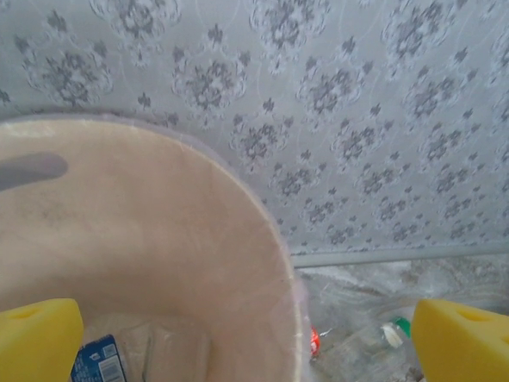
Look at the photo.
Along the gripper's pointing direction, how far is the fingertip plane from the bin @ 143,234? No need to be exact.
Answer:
0.19 m.
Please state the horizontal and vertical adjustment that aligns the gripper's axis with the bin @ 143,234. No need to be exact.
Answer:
0.09 m to the left / 0.10 m down.
